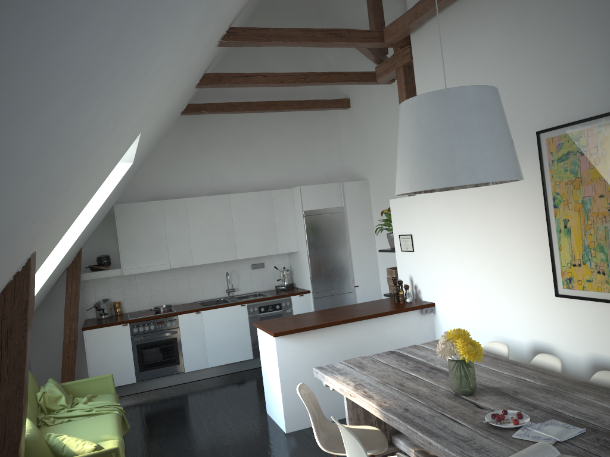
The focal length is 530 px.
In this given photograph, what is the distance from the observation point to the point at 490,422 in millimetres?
2519

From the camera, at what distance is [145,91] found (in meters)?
2.38

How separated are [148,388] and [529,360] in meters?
4.54

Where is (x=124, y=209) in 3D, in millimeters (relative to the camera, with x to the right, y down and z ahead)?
(-2307, -239, 6741)

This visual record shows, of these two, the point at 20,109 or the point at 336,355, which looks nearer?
the point at 20,109

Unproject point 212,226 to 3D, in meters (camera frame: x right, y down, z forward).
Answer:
(-1.24, -0.03, 7.12)

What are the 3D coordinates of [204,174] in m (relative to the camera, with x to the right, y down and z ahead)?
(-1.44, -0.78, 7.57)

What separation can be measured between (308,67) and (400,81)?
3.04m

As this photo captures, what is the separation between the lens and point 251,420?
5.13 meters

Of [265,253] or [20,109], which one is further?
[265,253]

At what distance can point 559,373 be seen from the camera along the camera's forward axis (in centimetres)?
332

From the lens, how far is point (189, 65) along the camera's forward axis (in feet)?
11.7

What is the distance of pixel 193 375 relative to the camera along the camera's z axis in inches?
266

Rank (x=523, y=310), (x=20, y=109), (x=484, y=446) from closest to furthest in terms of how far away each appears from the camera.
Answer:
(x=20, y=109)
(x=484, y=446)
(x=523, y=310)

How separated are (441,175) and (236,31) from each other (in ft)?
8.94

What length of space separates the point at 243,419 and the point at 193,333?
1.82m

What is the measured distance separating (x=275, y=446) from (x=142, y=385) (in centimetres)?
271

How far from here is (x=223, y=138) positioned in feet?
25.2

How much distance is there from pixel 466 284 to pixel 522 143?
1.41m

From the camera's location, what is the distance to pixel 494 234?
432 cm

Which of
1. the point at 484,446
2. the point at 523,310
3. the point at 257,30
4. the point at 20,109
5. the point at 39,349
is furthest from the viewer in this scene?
the point at 39,349

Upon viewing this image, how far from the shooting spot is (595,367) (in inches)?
139

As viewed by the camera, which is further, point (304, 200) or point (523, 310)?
point (304, 200)
